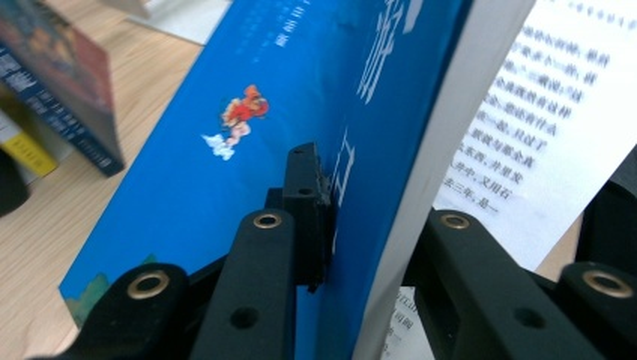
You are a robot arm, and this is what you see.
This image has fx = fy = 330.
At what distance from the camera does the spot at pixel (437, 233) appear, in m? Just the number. 0.069
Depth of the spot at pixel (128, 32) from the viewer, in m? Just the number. 0.355
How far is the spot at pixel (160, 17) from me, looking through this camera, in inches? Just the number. 14.5
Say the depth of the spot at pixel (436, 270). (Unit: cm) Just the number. 6.8
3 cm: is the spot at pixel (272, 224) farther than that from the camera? Yes.
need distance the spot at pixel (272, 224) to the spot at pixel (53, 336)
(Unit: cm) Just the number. 19.3
